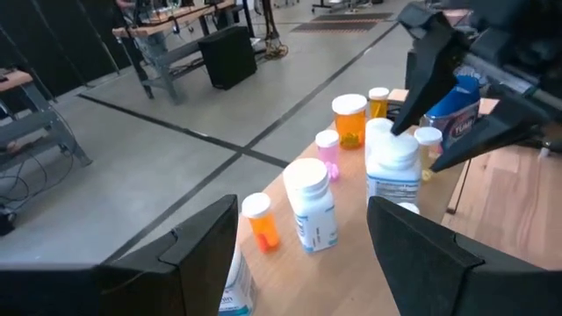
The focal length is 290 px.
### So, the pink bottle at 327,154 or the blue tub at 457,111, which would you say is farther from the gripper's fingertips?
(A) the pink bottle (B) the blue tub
(B) the blue tub

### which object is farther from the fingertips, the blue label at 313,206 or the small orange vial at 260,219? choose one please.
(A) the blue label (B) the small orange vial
(B) the small orange vial

